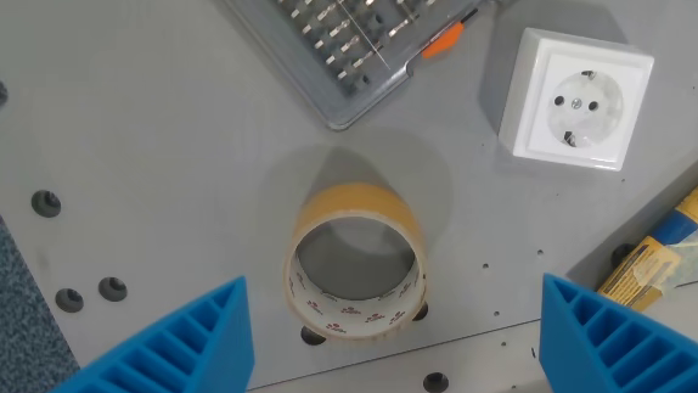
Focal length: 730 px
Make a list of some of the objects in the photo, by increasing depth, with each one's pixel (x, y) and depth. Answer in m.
- white power socket: [572, 100]; 0.402 m
- tan tape roll: [327, 315]; 0.457 m

